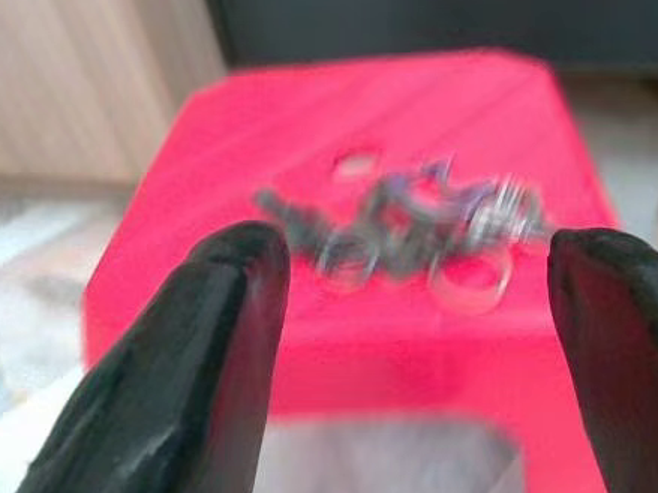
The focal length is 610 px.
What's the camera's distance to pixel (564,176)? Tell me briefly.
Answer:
That's 306 millimetres.
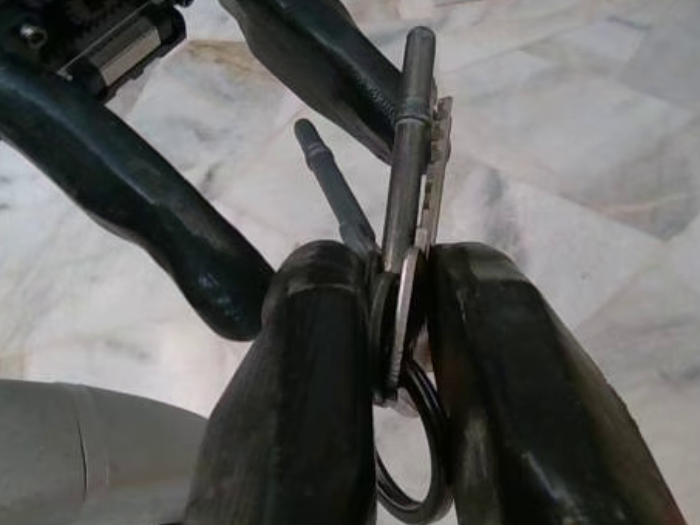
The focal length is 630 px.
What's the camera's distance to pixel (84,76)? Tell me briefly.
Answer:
That's 141 millimetres.
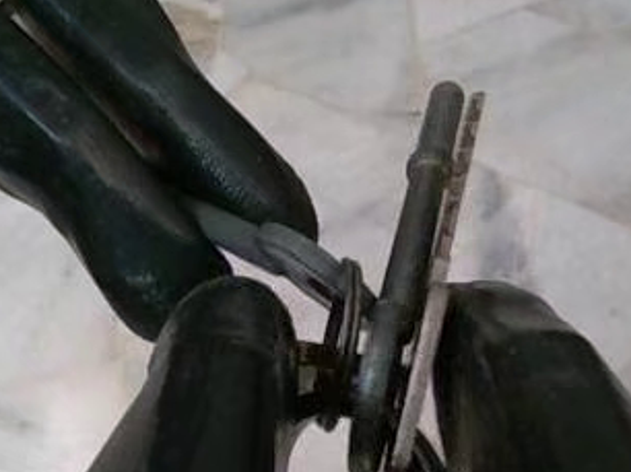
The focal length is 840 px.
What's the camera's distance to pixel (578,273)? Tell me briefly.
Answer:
That's 1011 millimetres.
